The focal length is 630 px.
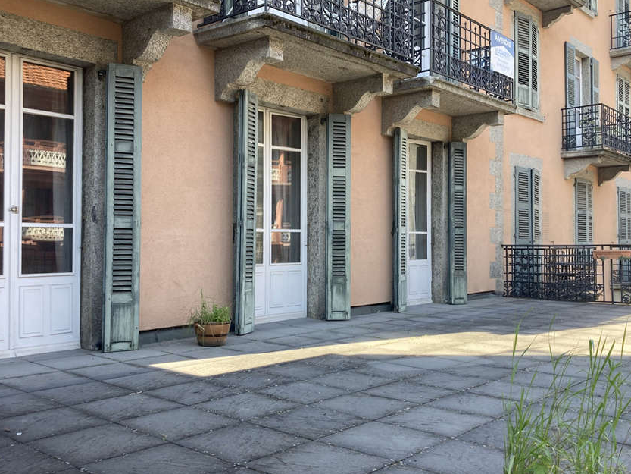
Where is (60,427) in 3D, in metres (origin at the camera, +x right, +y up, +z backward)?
(-1.48, -1.11, -3.69)

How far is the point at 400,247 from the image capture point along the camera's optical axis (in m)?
9.50

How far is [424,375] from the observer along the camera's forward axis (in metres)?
5.29

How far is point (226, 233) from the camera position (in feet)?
23.9

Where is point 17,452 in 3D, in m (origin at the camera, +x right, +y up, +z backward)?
(-1.54, -1.11, -3.27)

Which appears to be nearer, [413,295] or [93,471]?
[93,471]

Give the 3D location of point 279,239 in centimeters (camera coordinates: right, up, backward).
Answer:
(-47, -3, -837)

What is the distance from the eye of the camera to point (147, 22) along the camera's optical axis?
19.8 feet

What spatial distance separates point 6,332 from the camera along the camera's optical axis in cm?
568

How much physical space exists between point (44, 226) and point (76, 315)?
922 mm

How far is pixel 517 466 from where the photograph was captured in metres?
2.17

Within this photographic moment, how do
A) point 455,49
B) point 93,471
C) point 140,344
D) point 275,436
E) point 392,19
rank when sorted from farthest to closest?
point 455,49
point 392,19
point 140,344
point 275,436
point 93,471

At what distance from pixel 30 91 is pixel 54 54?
0.43 metres

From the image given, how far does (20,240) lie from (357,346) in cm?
343

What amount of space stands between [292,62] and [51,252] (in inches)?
142

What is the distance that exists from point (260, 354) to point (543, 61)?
10435 mm

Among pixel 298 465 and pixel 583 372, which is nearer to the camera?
pixel 298 465

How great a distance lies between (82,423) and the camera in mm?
3775

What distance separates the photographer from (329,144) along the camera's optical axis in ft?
28.0

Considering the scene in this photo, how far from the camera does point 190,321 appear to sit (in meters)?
6.92

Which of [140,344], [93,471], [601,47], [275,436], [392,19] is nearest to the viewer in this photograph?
[93,471]

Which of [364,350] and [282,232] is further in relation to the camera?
[282,232]

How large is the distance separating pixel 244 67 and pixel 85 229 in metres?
2.41
